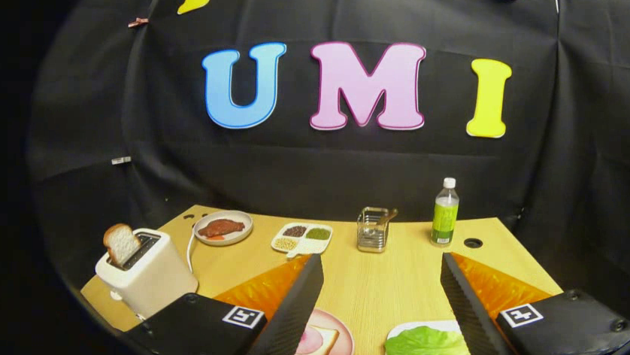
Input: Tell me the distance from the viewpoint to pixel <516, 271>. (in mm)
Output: Approx. 403 mm
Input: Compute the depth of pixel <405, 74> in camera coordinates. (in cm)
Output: Approx. 65.5 cm
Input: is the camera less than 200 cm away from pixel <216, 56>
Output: Yes
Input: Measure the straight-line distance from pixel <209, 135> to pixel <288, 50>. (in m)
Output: Approx. 0.453 m
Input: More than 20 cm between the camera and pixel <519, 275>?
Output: Yes
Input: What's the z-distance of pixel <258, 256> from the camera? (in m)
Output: Approx. 0.634 m
